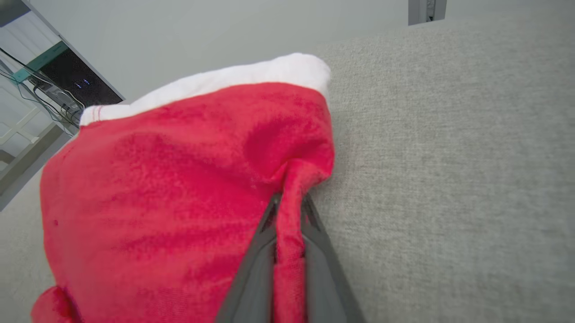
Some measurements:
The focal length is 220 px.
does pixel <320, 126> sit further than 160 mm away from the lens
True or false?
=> false
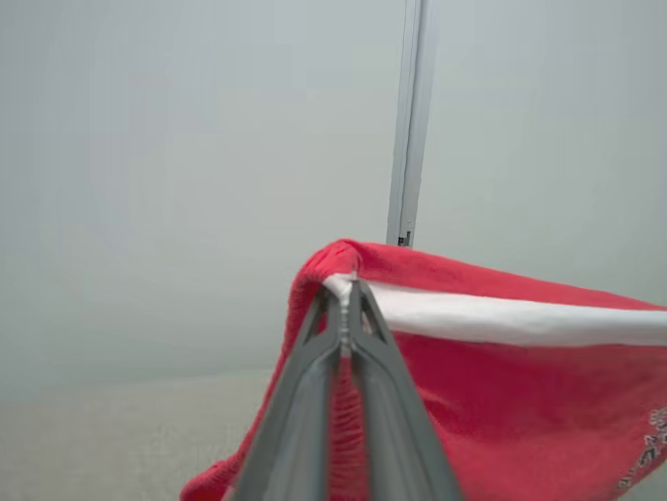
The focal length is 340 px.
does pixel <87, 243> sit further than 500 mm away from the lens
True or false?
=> true
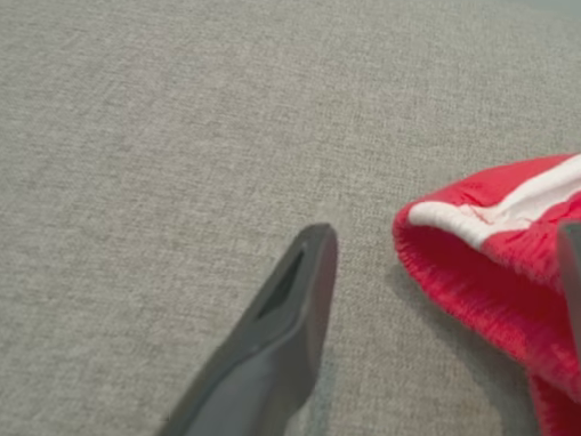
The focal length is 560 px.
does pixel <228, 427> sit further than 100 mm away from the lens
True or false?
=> false
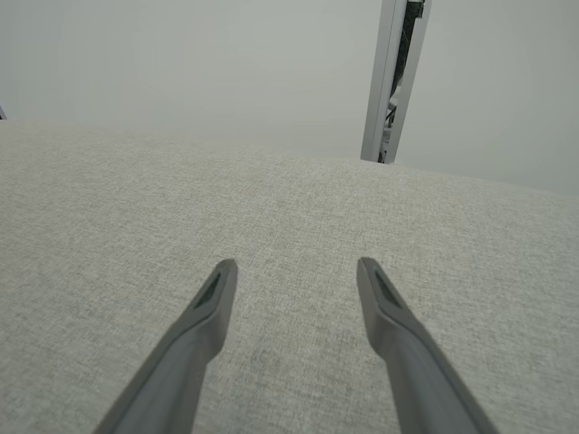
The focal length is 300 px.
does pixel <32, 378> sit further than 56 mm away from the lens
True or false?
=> true
